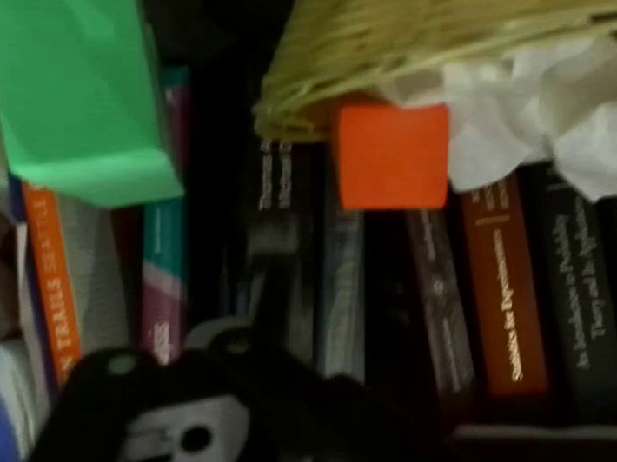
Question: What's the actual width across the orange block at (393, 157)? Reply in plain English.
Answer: The orange block at (393, 157): about 3.7 cm.

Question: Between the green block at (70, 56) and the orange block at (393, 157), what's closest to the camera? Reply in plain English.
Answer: The green block is closer to the camera.

